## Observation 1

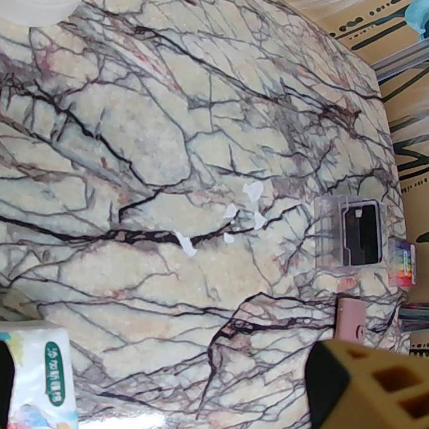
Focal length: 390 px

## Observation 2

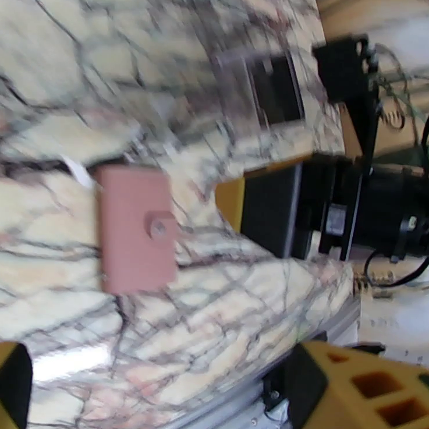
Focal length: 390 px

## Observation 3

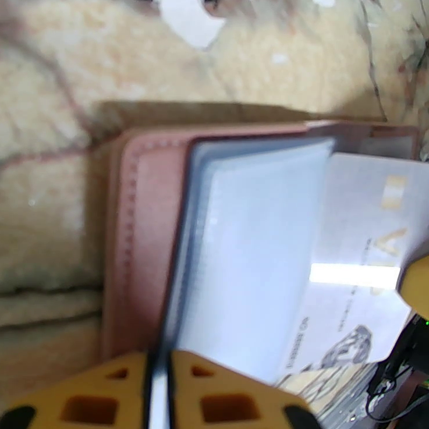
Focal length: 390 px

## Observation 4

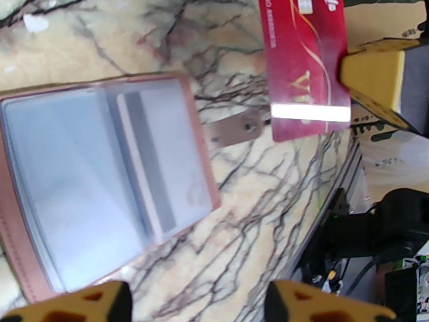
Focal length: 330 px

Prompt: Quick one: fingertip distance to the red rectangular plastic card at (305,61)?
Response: 5.1 inches.

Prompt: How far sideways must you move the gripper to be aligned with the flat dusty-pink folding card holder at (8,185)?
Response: 3.1 inches to the left.

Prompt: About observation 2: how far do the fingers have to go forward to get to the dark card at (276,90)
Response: 15.1 inches.

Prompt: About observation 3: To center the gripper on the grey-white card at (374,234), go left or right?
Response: Right.

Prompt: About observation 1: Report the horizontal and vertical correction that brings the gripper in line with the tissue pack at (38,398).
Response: 2.7 inches to the left; 5.5 inches down.

